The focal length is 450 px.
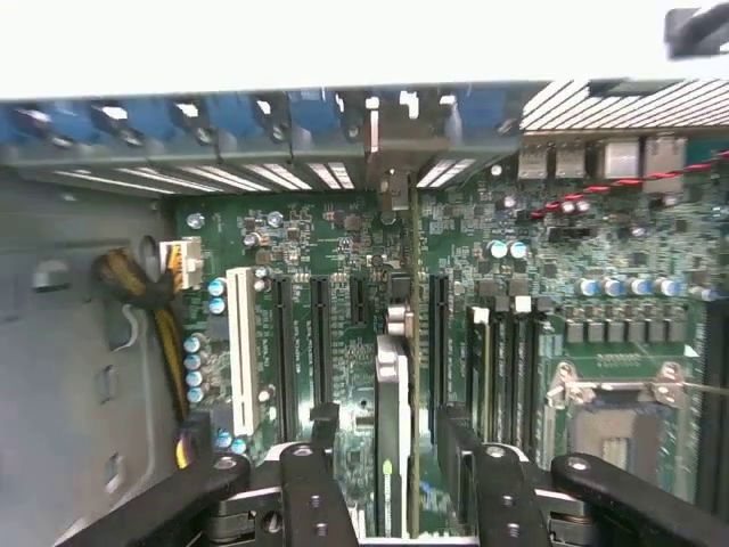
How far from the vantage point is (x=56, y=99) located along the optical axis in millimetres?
85

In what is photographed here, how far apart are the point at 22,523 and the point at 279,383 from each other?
0.12 m

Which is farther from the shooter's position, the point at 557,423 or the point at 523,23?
the point at 557,423

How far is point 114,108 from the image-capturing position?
0.12 m

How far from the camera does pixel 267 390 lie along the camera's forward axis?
0.24 meters

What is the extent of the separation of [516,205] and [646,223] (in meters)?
0.07

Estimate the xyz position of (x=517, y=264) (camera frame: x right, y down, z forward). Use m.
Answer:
(0.080, -0.007, 0.233)

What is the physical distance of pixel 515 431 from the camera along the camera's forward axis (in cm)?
24.0

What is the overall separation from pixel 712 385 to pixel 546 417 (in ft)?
0.29

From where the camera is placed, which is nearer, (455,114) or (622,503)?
(622,503)

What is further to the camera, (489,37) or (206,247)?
(206,247)

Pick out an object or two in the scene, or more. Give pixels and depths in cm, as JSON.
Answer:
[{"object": "gpu", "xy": [390, 365], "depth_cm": 17.1}, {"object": "motherboard", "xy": [332, 234], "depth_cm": 23.5}]

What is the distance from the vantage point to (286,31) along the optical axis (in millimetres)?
80

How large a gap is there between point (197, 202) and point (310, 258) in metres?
0.07

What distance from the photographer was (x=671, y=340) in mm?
230

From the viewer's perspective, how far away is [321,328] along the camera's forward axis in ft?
0.77

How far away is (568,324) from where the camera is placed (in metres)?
0.23

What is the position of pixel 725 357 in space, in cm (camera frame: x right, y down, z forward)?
(19.0, 4.1, 23.3)
